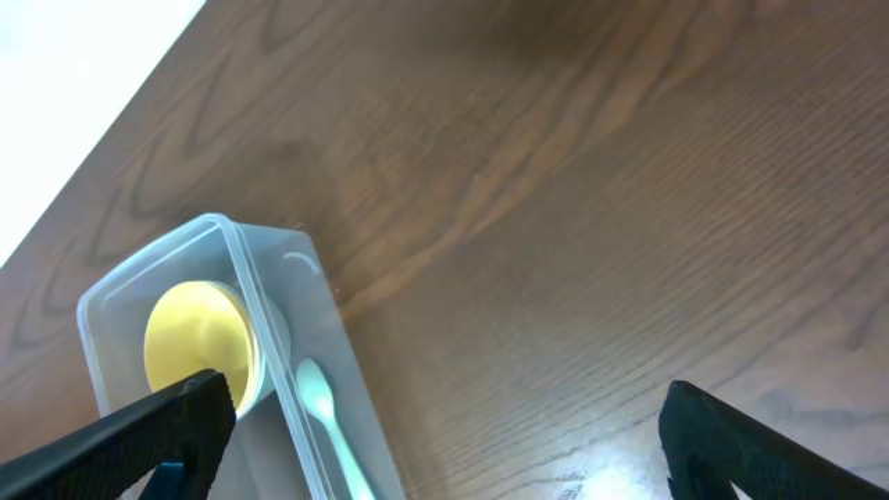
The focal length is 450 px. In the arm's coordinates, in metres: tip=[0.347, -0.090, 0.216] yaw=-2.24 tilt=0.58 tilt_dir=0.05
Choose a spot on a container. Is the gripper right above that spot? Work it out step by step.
Container: at (254, 257)
Where the gripper would land: (576, 300)
Offset right in the picture ≈ -0.198 m
Offset up in the picture ≈ 0.028 m
Picture right, in the arm's axes = (cos(yaw), sin(yaw)) = (cos(-2.24), sin(-2.24)) = (-0.620, -0.784)
Picture up, in the arm's axes = (-sin(yaw), cos(yaw)) = (0.784, -0.620)
Move = offset right × picture right + offset up × picture up = -0.198 × (-0.620, -0.784) + 0.028 × (0.784, -0.620) = (0.145, 0.138) m
Target = tip + move = (0.347, -0.090) + (0.145, 0.138) = (0.492, 0.048) m
Distance to move = √(0.145² + 0.138²) = 0.200 m
Lined up (within 0.02 m)? 0.200 ≥ 0.02, so no
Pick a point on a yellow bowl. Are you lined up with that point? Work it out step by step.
Yellow bowl: at (199, 332)
Where the gripper would land: (576, 300)
Offset right in the picture ≈ -0.288 m
Offset up in the picture ≈ -0.035 m
Picture right, in the arm's axes = (cos(yaw), sin(yaw)) = (cos(-2.24), sin(-2.24)) = (-0.620, -0.784)
Picture up, in the arm's axes = (-sin(yaw), cos(yaw)) = (0.784, -0.620)
Move = offset right × picture right + offset up × picture up = -0.288 × (-0.620, -0.784) + (-0.035) × (0.784, -0.620) = (0.151, 0.247) m
Target = tip + move = (0.347, -0.090) + (0.151, 0.247) = (0.498, 0.157) m
Distance to move = √(0.151² + 0.247²) = 0.289 m
Lined up (within 0.02 m)? 0.289 ≥ 0.02, so no
